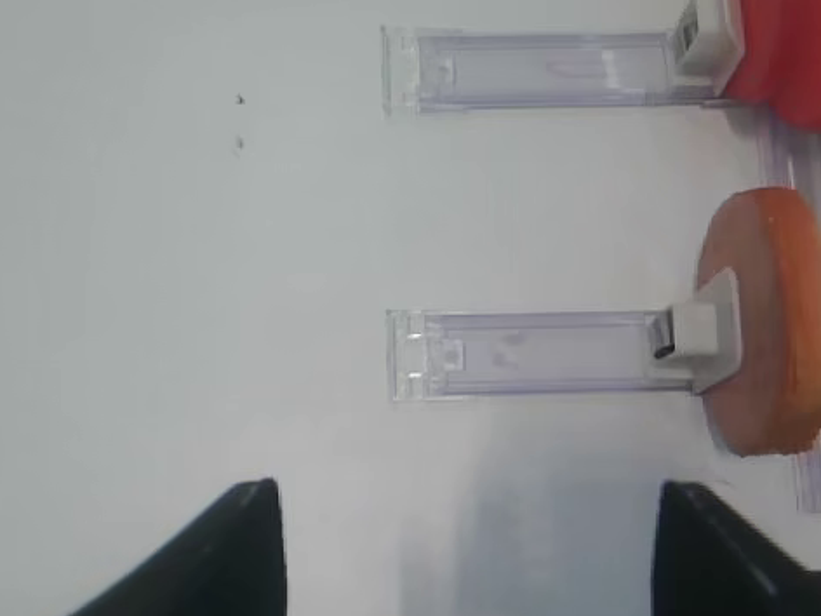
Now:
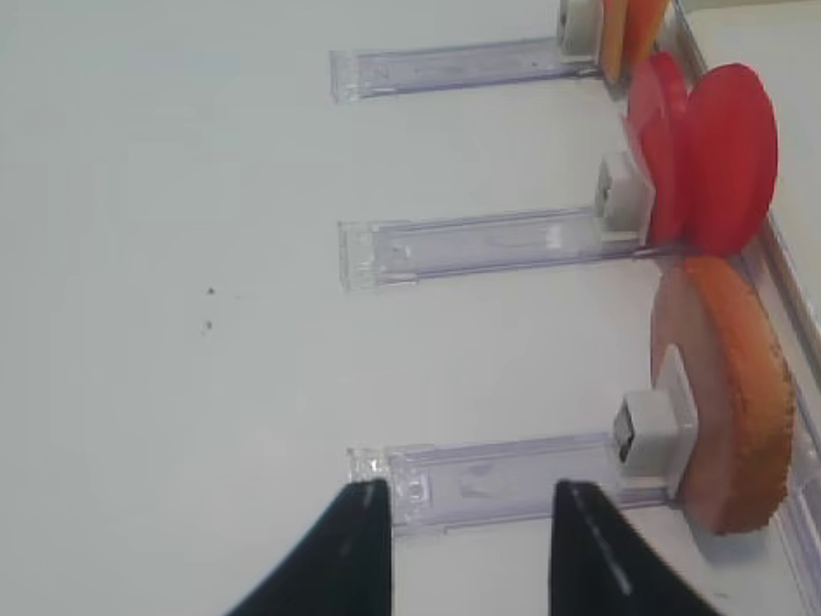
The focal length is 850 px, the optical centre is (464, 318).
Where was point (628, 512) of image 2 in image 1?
[651, 395]
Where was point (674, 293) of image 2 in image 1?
[746, 223]
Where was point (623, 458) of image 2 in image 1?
[658, 357]
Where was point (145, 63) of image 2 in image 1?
out of view
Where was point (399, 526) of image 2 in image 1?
[431, 391]
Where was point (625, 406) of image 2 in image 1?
[668, 314]
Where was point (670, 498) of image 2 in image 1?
[694, 391]
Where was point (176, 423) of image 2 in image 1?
[212, 257]
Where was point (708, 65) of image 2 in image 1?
out of view
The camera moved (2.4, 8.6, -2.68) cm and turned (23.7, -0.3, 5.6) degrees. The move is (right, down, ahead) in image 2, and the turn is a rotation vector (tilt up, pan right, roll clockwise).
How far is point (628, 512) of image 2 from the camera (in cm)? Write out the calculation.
In image 1: (651, 395)
Lens distortion: small
Without the rotation = (651, 395) rotated by (-23.7, 0.3, -5.6) degrees = (707, 763)
Parallax in y = 763 - 512 = 251 px
Pixels from centre = 763 - 318 = 445 px
Depth = (focal length × move down - pixels from centre × move ahead) / parallax = (850 × 8.6 - 445 × (-2.68)) / 251 = (7310 - (-1192.6)) / 251 = 8502.6 / 251 = 33.9 cm
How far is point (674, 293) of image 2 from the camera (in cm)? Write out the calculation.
In image 1: (746, 223)
Lens distortion: small
Without the rotation = (746, 223) rotated by (-23.7, 0.3, -5.6) degrees = (767, 553)
Parallax in y = 553 - 293 = 260 px
Pixels from centre = 553 - 318 = 235 px
Depth = (focal length × move down - pixels from centre × move ahead) / parallax = (850 × 8.6 - 235 × (-2.68)) / 260 = (7310 - (-629.8)) / 260 = 7939.8 / 260 = 30.5 cm
